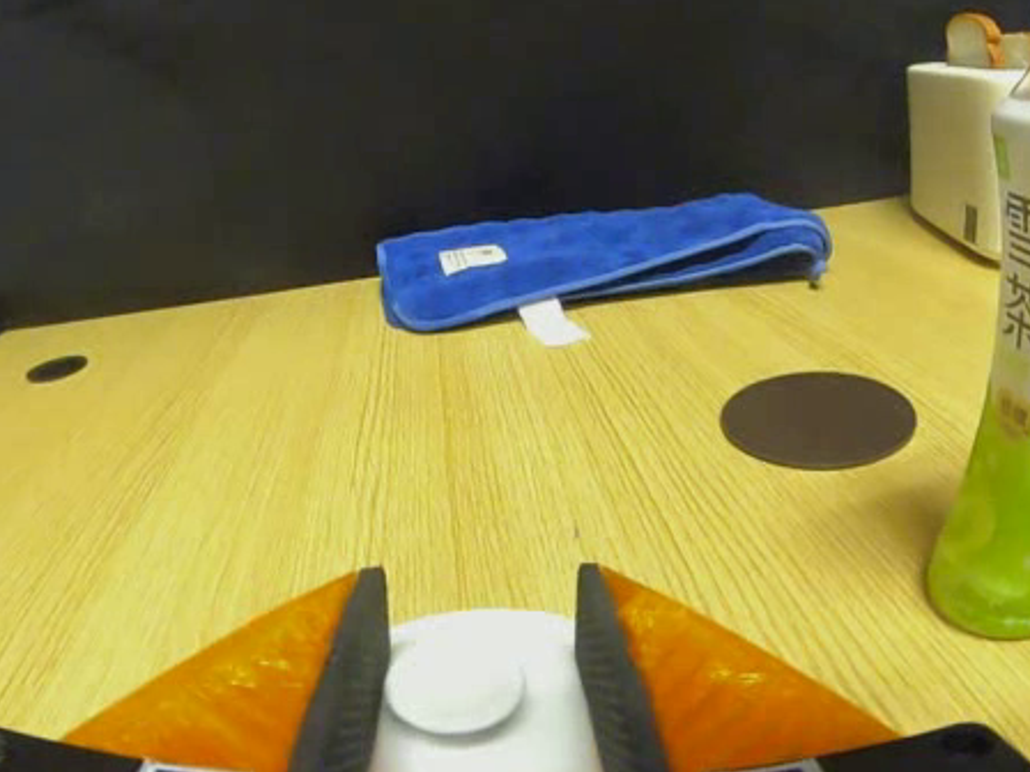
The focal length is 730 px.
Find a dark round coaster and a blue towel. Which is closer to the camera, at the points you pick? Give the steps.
Dark round coaster: pixel (812, 419), depth ≈ 32.6 cm
Blue towel: pixel (598, 253), depth ≈ 55.9 cm
Depths: 32.6 < 55.9
Answer: dark round coaster
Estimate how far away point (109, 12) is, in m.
0.539
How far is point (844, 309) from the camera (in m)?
0.444
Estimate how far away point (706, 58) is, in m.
0.574
